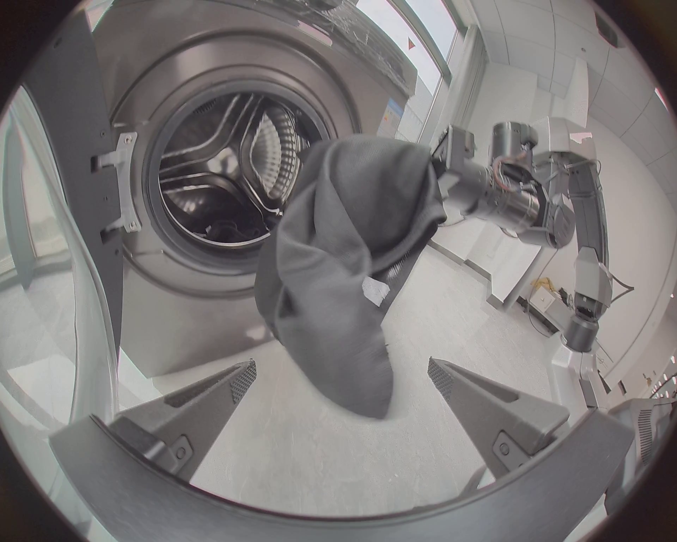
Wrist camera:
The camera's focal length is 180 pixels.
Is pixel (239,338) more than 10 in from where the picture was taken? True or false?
true

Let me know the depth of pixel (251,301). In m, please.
about 0.384 m

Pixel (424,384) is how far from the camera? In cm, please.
about 55.7 cm

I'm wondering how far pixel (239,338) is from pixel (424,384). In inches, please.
about 24.7 in

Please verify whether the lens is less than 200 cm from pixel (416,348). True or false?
true

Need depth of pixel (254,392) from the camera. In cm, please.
about 39.2 cm

